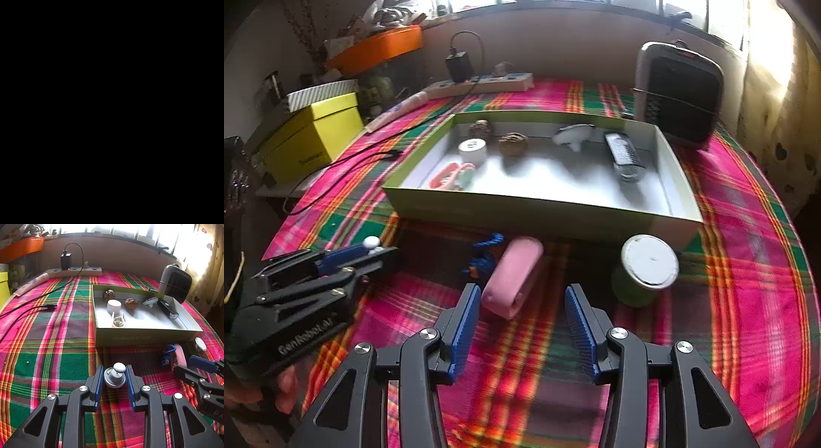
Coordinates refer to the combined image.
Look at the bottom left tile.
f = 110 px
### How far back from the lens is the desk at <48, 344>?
approx. 13.7 centimetres

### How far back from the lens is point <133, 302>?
approx. 21.2 centimetres

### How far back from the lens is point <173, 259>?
approx. 49.2 centimetres

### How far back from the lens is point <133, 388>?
approx. 7.7 centimetres

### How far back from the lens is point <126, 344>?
approx. 15.4 centimetres

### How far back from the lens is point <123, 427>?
approx. 8.2 centimetres

